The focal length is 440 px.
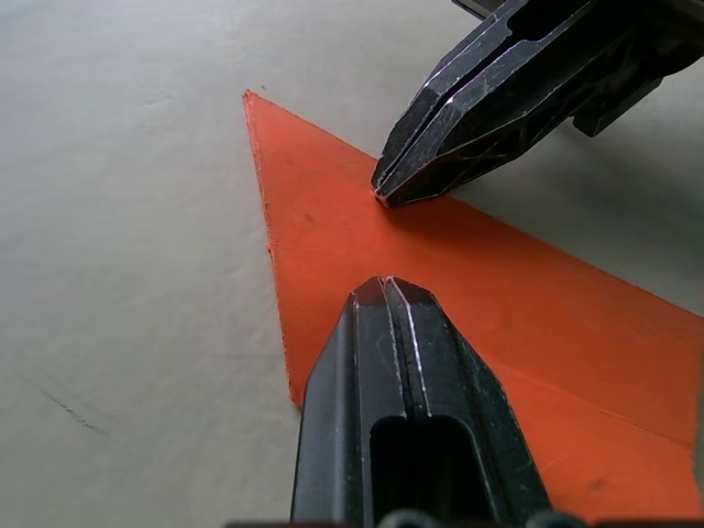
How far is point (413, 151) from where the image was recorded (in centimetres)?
11.0

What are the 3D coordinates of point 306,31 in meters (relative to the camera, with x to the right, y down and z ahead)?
(-0.018, -0.090, 0.170)

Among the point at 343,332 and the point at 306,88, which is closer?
the point at 343,332

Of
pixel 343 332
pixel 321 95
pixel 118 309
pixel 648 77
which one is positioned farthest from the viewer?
pixel 321 95

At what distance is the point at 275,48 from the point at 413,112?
76mm

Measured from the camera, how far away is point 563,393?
95mm

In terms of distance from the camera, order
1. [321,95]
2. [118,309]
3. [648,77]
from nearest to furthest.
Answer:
[118,309] → [648,77] → [321,95]

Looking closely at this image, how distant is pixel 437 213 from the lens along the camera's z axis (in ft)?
0.402

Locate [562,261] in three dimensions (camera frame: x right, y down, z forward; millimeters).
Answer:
(59, 0, 120)

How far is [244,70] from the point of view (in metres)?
0.150

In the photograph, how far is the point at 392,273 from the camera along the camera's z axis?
10.6 cm

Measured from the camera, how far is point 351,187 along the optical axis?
0.122 m

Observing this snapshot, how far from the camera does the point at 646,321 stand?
0.112m

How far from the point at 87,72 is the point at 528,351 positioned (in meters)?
0.157

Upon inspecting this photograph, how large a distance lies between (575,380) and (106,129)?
14.2 centimetres

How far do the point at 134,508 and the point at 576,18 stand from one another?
0.135m

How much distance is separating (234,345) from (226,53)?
4.43 inches

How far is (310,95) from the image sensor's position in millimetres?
147

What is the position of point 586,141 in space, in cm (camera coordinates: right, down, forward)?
(8.4, -4.3, 15.4)

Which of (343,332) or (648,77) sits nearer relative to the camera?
(343,332)

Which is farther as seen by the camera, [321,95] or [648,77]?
[321,95]

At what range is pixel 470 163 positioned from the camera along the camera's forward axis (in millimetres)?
112
